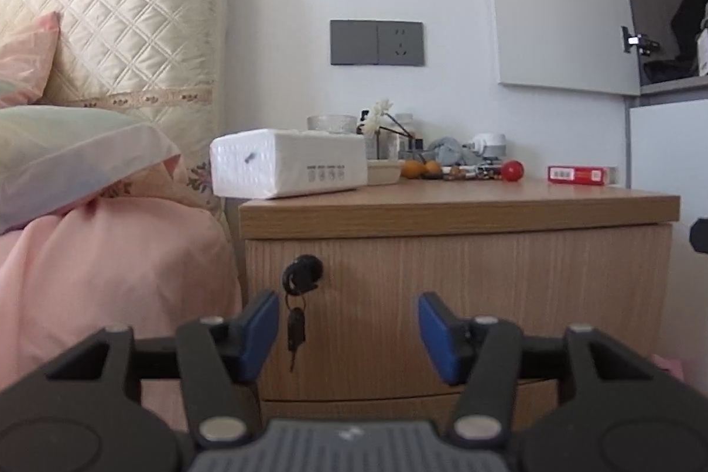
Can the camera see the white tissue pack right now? Yes
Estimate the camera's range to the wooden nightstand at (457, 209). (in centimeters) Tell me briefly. The camera is 32.2cm from the wooden nightstand at (457, 209).
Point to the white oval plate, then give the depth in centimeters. I can't tell, because I don't see any white oval plate.
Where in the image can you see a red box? (581, 174)
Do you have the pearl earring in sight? No
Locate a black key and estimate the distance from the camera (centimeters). (302, 273), 30.9cm
